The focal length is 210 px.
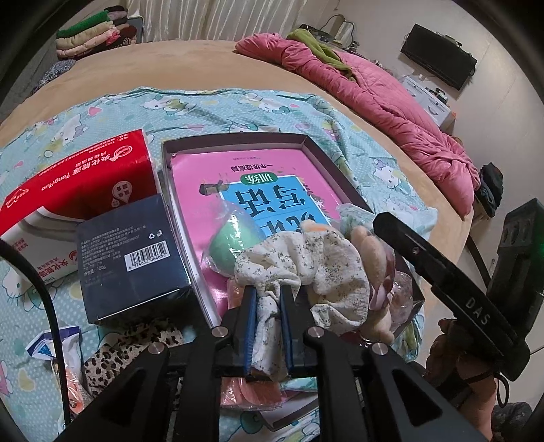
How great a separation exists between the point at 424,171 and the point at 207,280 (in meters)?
0.710

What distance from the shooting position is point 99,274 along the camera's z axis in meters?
0.095

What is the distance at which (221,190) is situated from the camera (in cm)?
22.9

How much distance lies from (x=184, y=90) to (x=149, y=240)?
43.1cm

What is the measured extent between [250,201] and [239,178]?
38mm

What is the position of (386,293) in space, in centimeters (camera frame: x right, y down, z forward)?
(8.6, 4.1, 13.3)

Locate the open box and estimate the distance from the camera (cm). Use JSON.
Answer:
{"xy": [235, 143], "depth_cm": 26.6}

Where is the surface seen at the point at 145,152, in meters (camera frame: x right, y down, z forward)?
(-0.092, -0.063, 0.125)

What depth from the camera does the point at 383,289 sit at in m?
0.130

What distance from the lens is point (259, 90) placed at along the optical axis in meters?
0.464

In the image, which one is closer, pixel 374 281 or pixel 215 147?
pixel 374 281

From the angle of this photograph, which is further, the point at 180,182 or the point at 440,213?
the point at 440,213

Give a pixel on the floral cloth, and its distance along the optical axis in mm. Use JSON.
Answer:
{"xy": [306, 265], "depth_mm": 131}

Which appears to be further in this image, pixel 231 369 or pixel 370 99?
pixel 370 99

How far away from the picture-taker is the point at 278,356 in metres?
0.092

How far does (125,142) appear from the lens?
12.9 cm

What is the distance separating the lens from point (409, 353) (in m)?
0.195

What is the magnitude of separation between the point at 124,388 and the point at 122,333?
12.3 centimetres

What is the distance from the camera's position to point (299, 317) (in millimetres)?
89
